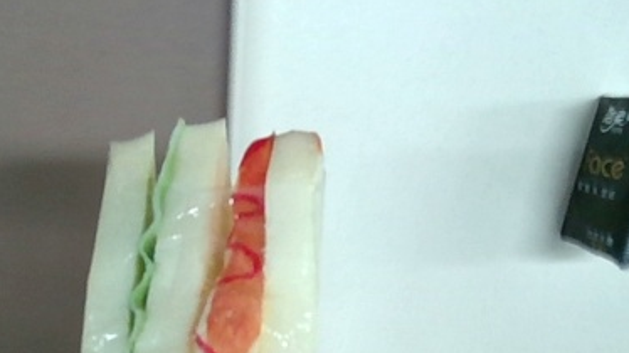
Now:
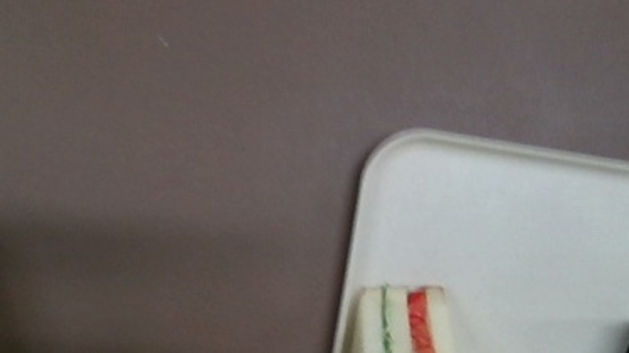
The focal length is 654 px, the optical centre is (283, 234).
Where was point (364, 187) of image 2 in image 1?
out of view
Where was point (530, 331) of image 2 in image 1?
[471, 123]
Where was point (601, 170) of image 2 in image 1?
out of view
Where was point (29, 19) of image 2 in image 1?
out of view
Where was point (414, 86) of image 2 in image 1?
out of view
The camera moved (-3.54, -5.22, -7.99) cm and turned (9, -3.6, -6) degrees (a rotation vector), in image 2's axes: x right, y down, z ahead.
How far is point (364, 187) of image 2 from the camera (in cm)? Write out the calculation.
In image 1: out of view, so can't triangulate
Estimated depth ≈ 37.5 cm
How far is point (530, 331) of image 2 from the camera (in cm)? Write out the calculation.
In image 1: (471, 123)
Lens distortion: small
Corrected for the turn = (471, 123) rotated by (-9, 3.6, 6) degrees = (519, 248)
Parallax in y = 248 - 331 = -83 px
Pixels from centre = 248 - 234 = 14 px
Depth = (focal length * move down - pixels from centre * move ahead) / parallax = (654 * (-5.22) - 14 * (-7.99)) / (-83) = (-3413.88 - (-111.86)) / (-83) = -3302.02 / (-83) = 39.8 cm
